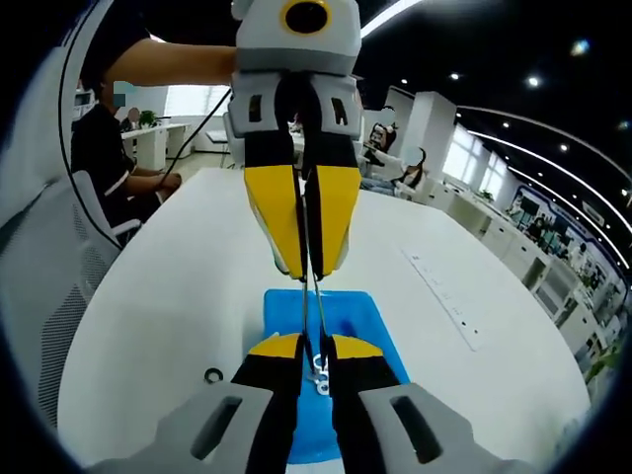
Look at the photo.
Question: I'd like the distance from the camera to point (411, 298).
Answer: 12.9 inches.

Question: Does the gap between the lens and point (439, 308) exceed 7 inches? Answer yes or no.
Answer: Yes.

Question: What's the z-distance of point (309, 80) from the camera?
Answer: 4.1 inches.

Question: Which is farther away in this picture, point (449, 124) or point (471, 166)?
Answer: Point (471, 166).

